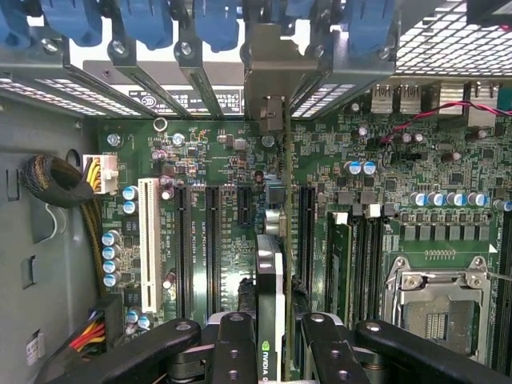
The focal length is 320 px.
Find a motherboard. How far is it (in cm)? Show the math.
Location: (398, 219)
Opposite edges: (103, 225), (502, 241)
Apparent size = √((502 - 103)² + (241 - 225)²) = 399 px
Physical size ≈ 27.4 cm
Distance from the camera = focal length · physical size / apparent size = 320 · 27.4 / 399 = 22.0 cm
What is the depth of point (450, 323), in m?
0.221
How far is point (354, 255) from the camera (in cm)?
21.4
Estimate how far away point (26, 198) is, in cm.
14.8
